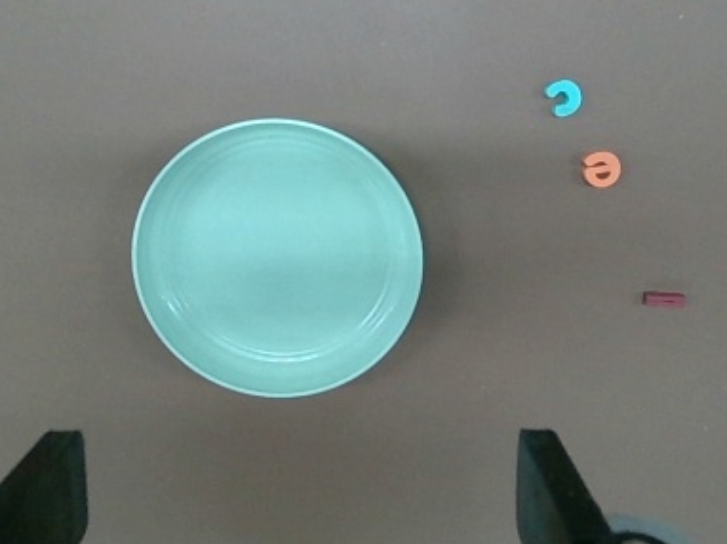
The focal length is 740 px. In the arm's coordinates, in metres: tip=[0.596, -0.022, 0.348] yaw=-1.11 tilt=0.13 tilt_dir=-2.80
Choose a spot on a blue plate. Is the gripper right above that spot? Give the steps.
Blue plate: at (278, 259)
Going straight down, the gripper lands at: (342, 153)
Gap right in the picture ≈ -0.046 m
Gap up in the picture ≈ -0.078 m
Picture right, in the arm's axes = (cos(yaw), sin(yaw)) = (cos(-1.11), sin(-1.11)) = (0.445, -0.896)
Picture up, in the arm's axes = (-sin(yaw), cos(yaw)) = (0.896, 0.445)
Move = gap right * picture right + gap up * picture up = -0.046 * (0.445, -0.896) + (-0.078) * (0.896, 0.445) = (-0.090, 0.007) m
Goal = tip + move = (0.596, -0.022) + (-0.090, 0.007) = (0.506, -0.015) m
Length of the move = sqrt((-0.090)^2 + 0.007^2) = 0.090 m
Lined up (within 0.02 m)? 0.090 >= 0.02, so no
